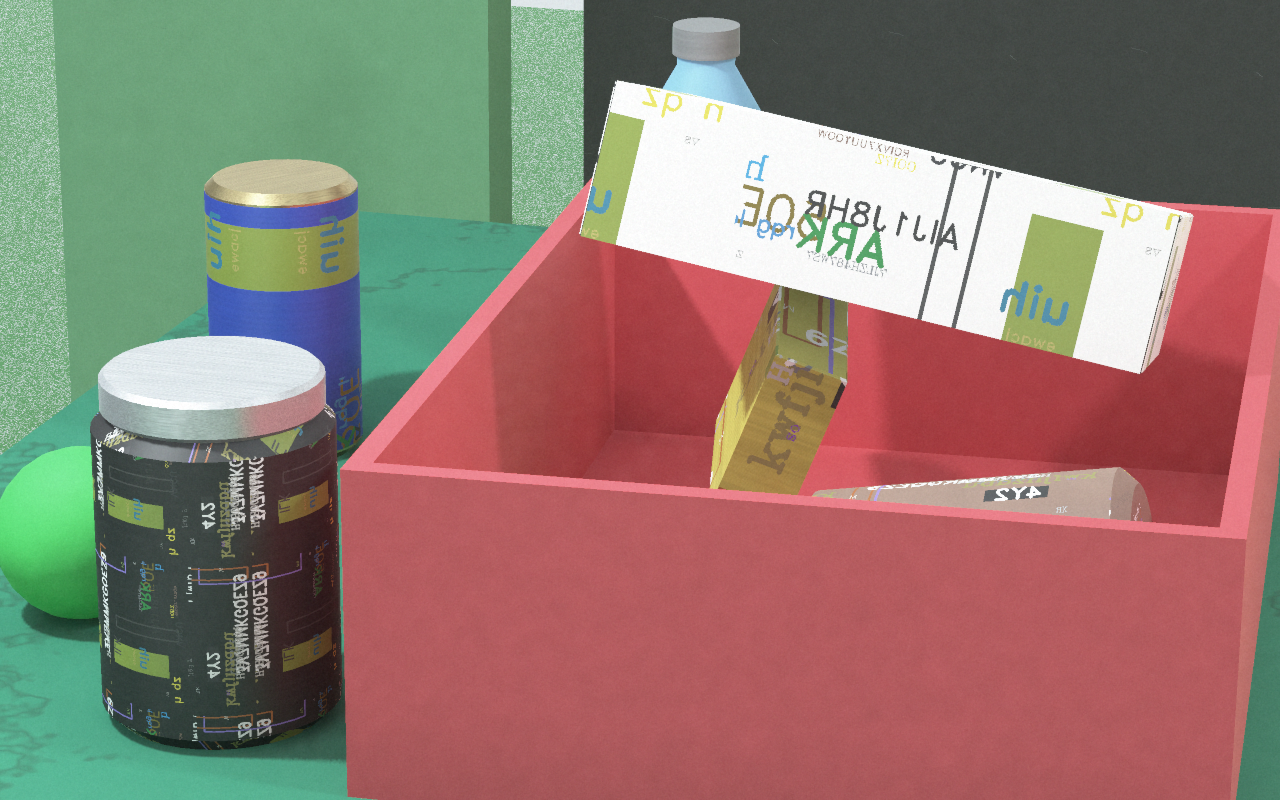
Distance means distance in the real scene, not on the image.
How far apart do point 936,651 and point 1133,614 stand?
0.066 metres

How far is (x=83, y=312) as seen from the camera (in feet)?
11.865

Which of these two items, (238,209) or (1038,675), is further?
(238,209)

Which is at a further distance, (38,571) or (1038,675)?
(38,571)

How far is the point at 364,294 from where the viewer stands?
1816mm

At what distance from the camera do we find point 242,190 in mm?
1540

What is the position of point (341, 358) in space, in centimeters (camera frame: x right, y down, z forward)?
(-12.9, -1.8, 156.7)

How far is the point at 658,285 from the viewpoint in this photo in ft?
5.204

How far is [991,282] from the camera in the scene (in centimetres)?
131.1

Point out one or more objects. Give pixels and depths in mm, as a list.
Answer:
- jar (217, 541): 1257 mm
- can (290, 269): 1541 mm

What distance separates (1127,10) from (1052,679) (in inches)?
89.97

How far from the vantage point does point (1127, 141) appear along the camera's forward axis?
3.438m

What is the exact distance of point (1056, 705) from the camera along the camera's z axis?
1.186 meters

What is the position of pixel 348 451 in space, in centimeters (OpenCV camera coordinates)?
(-12.8, 2.3, 159.2)

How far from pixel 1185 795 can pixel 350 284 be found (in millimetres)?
516

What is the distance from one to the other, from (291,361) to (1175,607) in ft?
1.085

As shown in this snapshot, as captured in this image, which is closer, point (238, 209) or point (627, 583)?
point (627, 583)

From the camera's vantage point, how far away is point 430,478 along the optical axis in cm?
120.7
